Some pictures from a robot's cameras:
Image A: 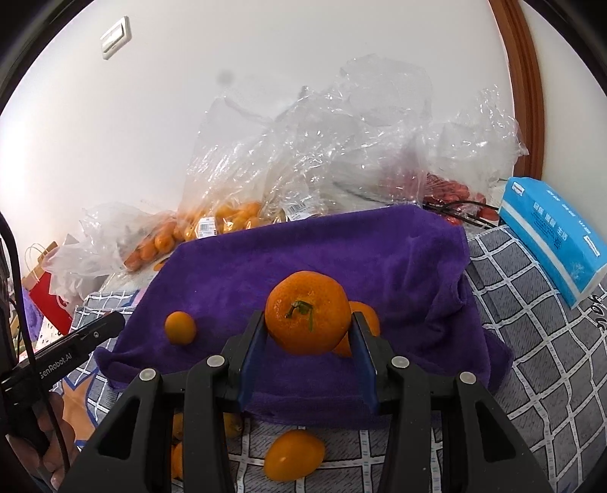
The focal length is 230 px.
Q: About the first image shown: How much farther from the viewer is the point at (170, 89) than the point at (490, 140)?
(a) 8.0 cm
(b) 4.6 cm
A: b
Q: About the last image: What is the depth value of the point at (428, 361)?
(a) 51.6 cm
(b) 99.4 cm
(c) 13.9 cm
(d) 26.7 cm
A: c
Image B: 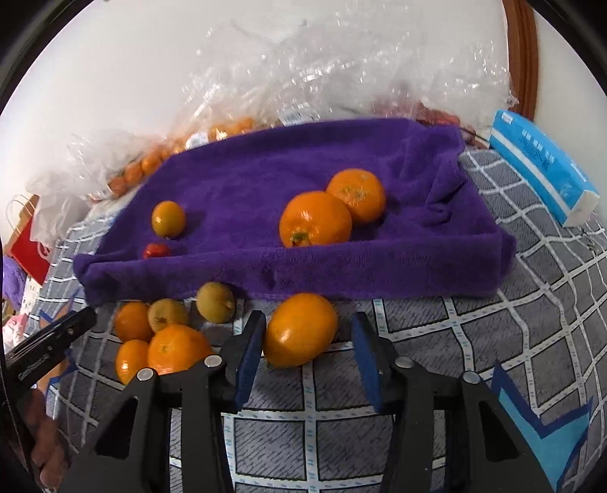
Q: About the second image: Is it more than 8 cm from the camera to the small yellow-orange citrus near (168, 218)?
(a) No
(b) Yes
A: b
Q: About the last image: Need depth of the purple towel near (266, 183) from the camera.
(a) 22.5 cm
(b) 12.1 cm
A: a
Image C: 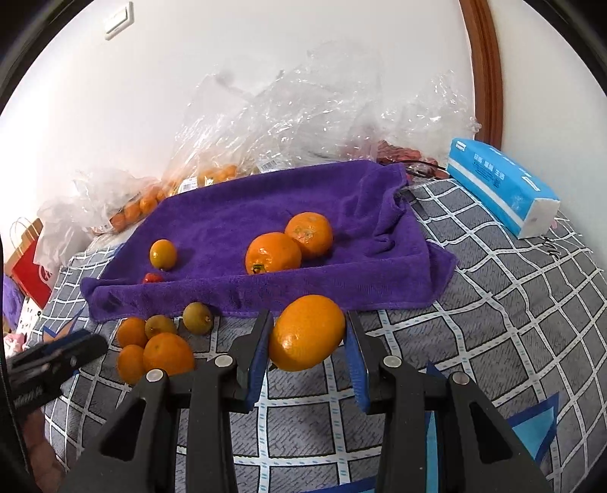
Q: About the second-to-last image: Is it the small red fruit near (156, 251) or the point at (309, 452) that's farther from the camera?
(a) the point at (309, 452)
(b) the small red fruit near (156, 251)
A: b
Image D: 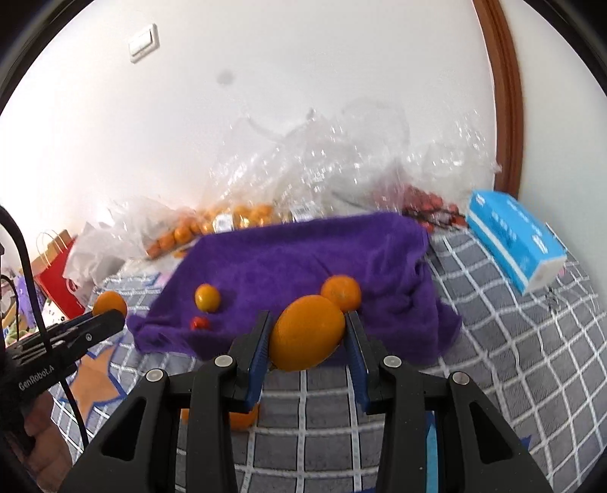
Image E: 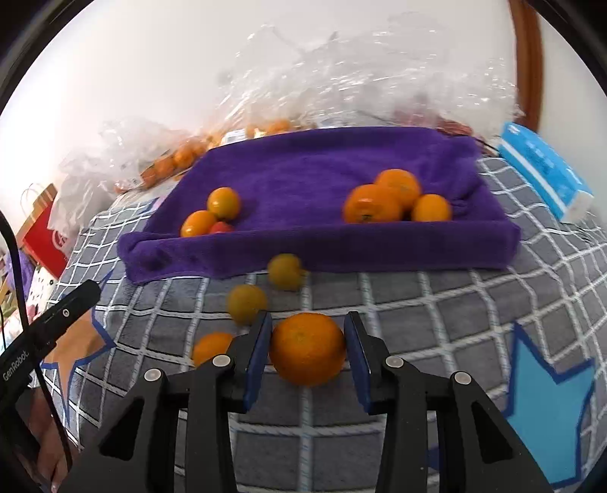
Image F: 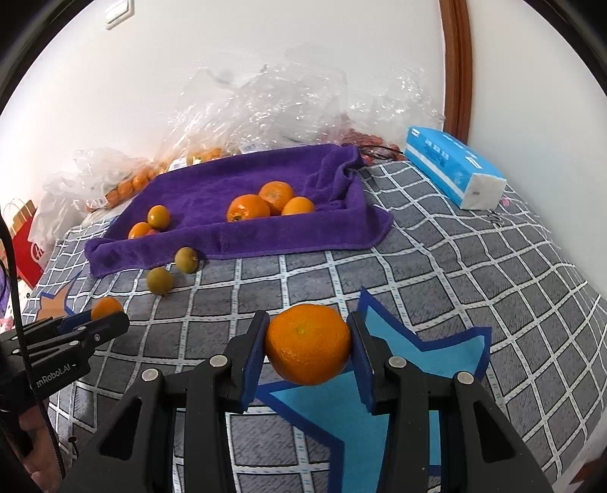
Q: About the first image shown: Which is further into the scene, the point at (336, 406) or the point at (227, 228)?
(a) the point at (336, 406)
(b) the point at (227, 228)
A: b
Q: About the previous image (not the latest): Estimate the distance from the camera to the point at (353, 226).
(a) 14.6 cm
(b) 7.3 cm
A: a
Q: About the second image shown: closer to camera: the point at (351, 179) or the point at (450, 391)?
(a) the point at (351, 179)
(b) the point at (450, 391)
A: b
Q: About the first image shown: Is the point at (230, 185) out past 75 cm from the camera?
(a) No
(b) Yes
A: a
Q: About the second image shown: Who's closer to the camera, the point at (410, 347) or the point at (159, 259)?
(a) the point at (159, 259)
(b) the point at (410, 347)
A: b
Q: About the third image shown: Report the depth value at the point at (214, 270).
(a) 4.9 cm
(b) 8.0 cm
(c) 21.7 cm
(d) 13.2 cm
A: c
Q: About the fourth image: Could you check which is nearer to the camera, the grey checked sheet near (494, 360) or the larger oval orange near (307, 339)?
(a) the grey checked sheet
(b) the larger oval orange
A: b
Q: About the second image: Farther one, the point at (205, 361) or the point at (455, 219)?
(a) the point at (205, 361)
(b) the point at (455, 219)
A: b
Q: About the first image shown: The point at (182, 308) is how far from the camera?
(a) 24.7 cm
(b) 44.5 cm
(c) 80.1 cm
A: a
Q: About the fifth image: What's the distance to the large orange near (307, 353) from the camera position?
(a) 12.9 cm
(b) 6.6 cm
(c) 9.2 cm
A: c
